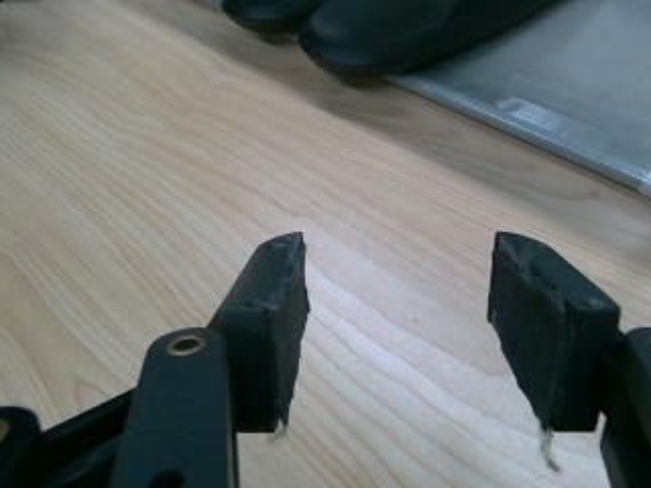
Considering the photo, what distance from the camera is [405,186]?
237mm

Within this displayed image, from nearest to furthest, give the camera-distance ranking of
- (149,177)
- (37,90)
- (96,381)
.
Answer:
1. (96,381)
2. (149,177)
3. (37,90)

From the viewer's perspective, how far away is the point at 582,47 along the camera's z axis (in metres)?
0.262

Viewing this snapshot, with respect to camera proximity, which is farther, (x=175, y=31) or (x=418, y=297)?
(x=175, y=31)

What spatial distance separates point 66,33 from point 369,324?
405 millimetres

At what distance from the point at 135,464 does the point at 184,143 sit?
0.886ft

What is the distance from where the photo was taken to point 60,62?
0.391m

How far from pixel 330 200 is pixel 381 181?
30 millimetres

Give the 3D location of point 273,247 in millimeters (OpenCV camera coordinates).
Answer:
(-11, 1, 96)

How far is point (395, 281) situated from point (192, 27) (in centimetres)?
30.2

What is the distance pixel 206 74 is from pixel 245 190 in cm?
12.8

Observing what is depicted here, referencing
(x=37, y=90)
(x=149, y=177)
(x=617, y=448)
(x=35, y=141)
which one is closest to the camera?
(x=617, y=448)

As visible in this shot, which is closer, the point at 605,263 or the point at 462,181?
the point at 605,263

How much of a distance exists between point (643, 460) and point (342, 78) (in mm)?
282

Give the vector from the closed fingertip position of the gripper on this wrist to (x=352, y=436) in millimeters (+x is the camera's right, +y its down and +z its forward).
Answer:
(-7, 69, 62)

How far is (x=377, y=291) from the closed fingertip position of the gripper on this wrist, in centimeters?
9.5

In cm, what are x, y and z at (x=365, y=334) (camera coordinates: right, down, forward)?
(1.8, 4.0, 19.5)

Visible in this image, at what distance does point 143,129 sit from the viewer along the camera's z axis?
313 millimetres

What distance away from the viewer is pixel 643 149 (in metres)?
0.210

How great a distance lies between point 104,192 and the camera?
285 mm

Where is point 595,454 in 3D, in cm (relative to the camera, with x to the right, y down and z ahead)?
(9.6, 7.5, 15.0)

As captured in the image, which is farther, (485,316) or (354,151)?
(354,151)

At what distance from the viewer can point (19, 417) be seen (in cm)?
5.9

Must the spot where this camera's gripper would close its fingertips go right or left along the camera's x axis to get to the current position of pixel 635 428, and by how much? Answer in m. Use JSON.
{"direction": "right", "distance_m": 0.028}

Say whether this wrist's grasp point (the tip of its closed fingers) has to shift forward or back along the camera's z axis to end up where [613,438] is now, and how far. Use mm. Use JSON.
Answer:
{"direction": "back", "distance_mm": 45}

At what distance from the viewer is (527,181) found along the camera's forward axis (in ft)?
0.723

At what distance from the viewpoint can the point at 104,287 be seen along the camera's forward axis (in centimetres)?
24.2
